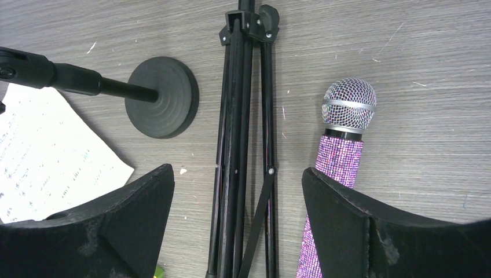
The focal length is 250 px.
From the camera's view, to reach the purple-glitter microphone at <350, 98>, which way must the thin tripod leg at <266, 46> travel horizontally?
right
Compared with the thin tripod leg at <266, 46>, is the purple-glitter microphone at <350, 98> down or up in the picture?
down
